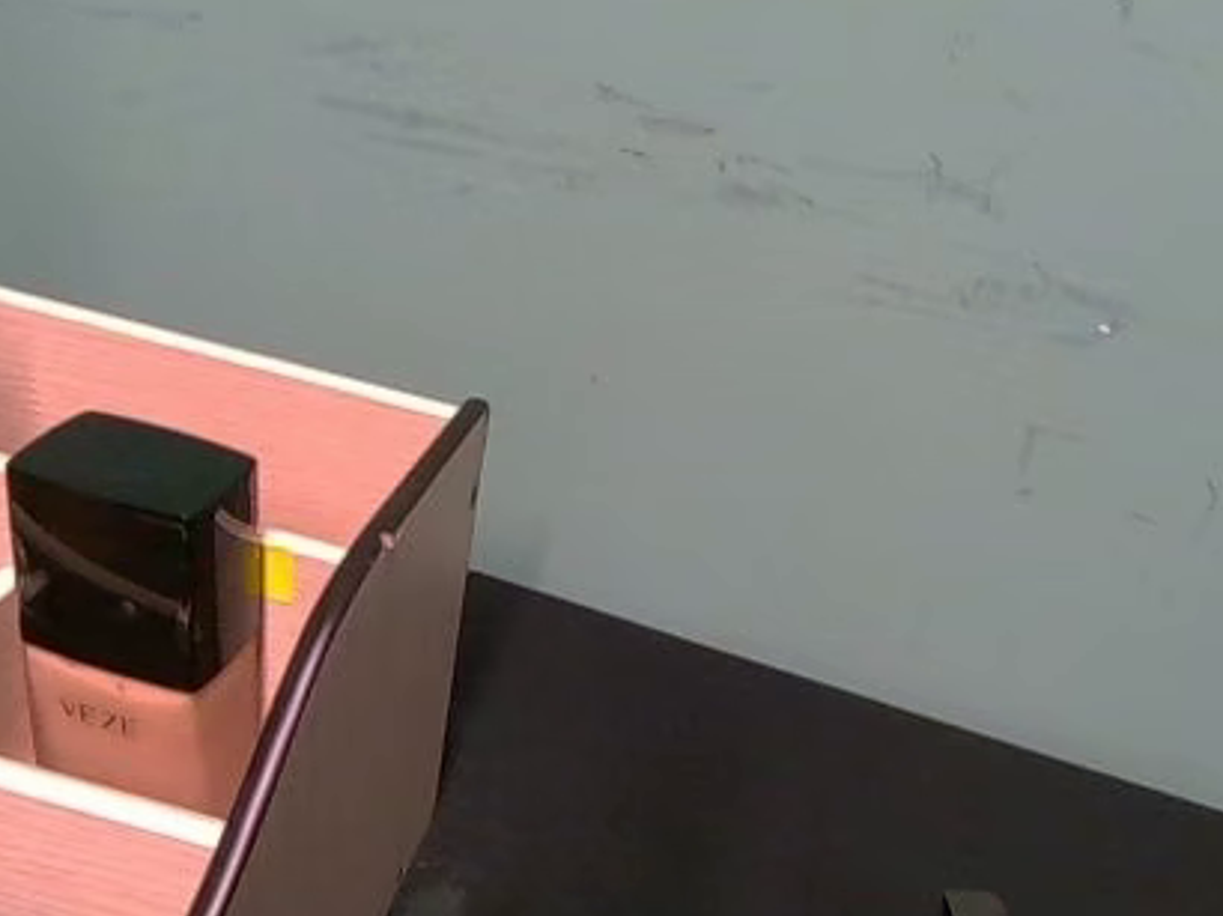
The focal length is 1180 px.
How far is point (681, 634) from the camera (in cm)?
46.8
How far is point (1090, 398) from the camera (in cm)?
38.3
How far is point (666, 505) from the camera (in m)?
0.44
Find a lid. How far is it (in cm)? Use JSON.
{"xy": [135, 514], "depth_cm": 20.4}
